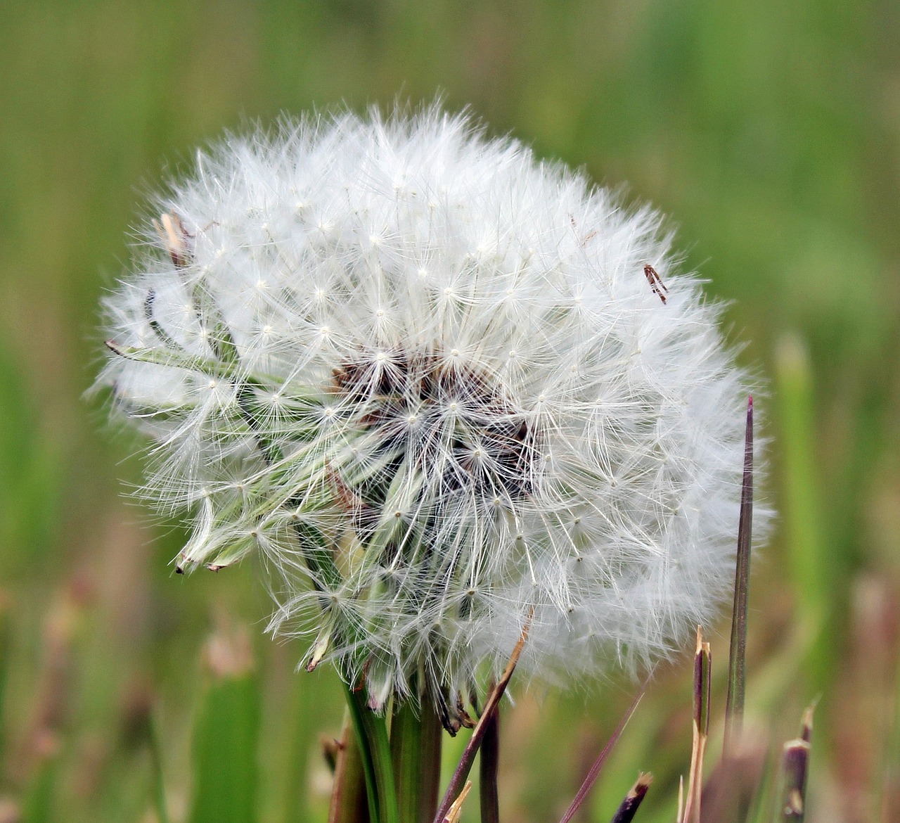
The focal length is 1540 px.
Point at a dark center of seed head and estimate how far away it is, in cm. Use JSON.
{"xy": [441, 421], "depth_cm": 10.2}
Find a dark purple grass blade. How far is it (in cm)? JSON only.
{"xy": [742, 594], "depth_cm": 9.1}
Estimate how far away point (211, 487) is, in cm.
10.1
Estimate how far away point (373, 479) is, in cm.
10.1
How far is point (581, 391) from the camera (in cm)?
10.4
